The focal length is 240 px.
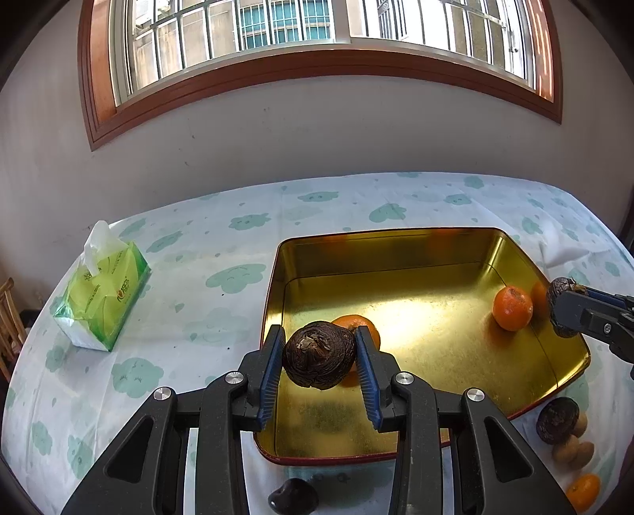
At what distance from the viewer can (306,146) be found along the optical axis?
1.723 feet

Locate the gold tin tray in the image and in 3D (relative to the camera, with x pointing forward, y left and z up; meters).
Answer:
(381, 235), at (0.216, -0.058, 0.030)

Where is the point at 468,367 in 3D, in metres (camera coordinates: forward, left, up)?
(0.152, -0.117, -0.078)

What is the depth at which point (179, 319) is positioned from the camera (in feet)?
0.707

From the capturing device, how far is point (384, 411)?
0.067 m

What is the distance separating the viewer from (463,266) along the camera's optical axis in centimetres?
23.7

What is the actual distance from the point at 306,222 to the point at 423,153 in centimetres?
41.8

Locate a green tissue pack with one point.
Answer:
[101,301]

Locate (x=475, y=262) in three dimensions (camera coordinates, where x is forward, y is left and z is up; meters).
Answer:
(0.232, -0.176, 0.007)

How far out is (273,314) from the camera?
0.173 meters

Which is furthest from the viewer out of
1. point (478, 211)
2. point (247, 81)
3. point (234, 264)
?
point (247, 81)

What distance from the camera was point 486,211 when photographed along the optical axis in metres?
0.328

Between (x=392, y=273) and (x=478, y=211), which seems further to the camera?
(x=478, y=211)

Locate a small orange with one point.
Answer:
(583, 491)

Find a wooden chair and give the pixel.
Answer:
[8, 317]

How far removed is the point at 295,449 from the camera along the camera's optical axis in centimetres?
12.4

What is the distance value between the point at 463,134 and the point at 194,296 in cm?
69.7

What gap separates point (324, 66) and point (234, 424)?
1.954 feet

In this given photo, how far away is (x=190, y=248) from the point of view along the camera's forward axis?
315 mm

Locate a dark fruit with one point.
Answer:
(293, 497)

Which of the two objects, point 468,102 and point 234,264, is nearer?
point 234,264

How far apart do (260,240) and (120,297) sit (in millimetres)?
192
